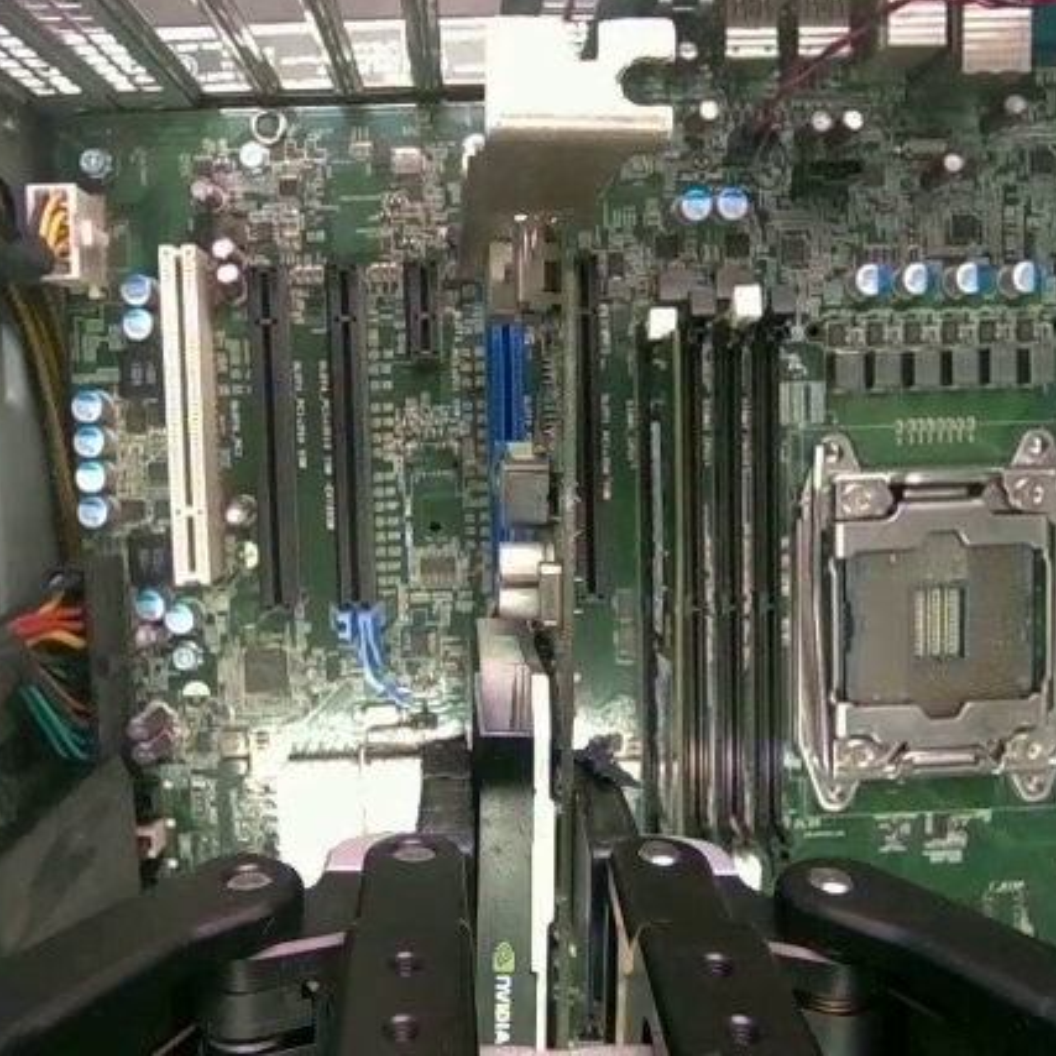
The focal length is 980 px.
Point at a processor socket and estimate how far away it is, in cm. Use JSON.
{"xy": [933, 574], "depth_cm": 26.1}
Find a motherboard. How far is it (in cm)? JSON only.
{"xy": [879, 629], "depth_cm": 26.2}
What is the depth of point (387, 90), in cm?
24.9
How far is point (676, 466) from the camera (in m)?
0.257
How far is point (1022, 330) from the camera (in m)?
0.258
